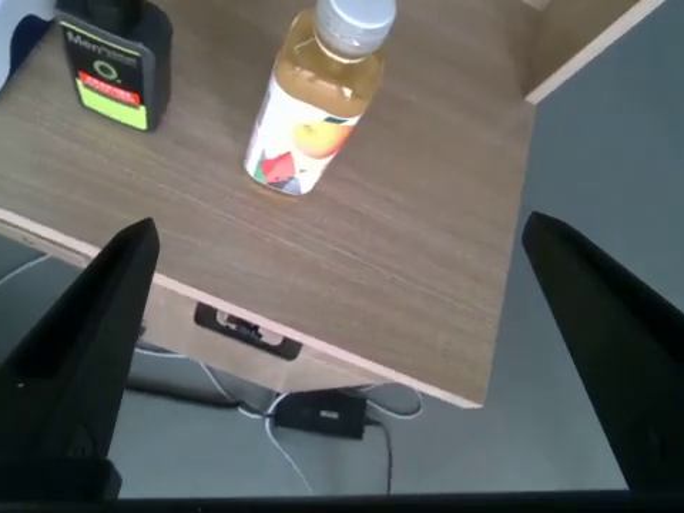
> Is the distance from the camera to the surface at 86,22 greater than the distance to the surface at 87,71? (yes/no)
No.
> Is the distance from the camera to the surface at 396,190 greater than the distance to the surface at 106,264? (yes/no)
Yes.
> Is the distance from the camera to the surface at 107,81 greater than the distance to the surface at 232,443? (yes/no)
No.
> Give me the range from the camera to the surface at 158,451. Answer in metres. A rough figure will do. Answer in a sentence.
The surface at 158,451 has a depth from the camera of 1.00 m.
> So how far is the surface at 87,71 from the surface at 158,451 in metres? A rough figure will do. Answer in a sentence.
The surface at 87,71 and the surface at 158,451 sit about 0.93 m from each other.
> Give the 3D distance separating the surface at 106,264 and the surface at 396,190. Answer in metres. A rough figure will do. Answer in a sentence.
The direct distance between the surface at 106,264 and the surface at 396,190 works out to 0.36 m.
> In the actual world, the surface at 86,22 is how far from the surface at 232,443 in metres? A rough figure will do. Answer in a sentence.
Between the surface at 86,22 and the surface at 232,443, the distance is 1.00 m.
